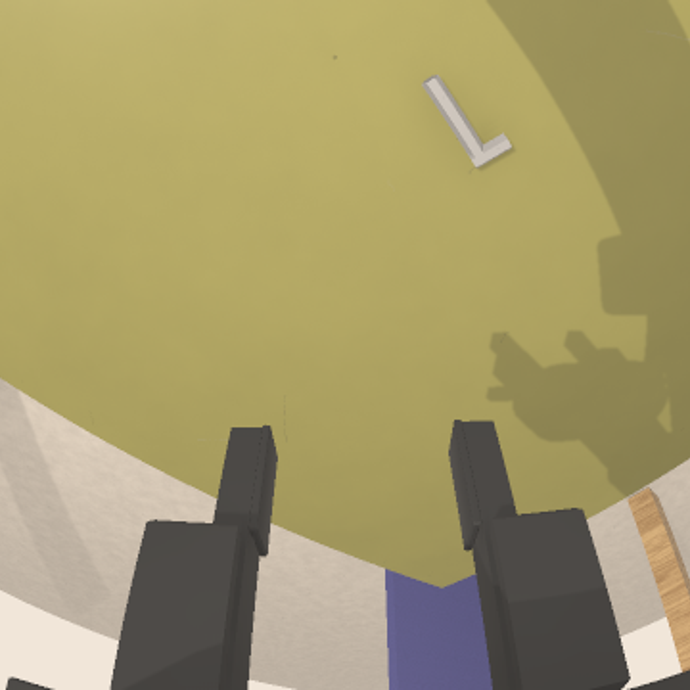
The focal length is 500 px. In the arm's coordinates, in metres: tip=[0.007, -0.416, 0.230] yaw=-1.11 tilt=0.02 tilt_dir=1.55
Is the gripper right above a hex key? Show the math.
Hex key: at (462, 125)
Spot straight below the gripper: (360, 167)
Offset right in the picture ≈ 0.047 m
Offset up in the picture ≈ 0.023 m
Picture right, in the arm's axes = (cos(yaw), sin(yaw)) = (cos(-1.11), sin(-1.11)) = (0.445, -0.896)
Picture up, in the arm's axes = (-sin(yaw), cos(yaw)) = (0.896, 0.445)
Move = offset right × picture right + offset up × picture up = 0.047 × (0.445, -0.896) + 0.023 × (0.896, 0.445) = (0.042, -0.032) m
New position = tip + move = (0.007, -0.416) + (0.042, -0.032) = (0.049, -0.448) m
Distance to move = √(0.042² + (-0.032)²) = 0.053 m
Lined up (within 0.02 m)? 0.053 ≥ 0.02, so no
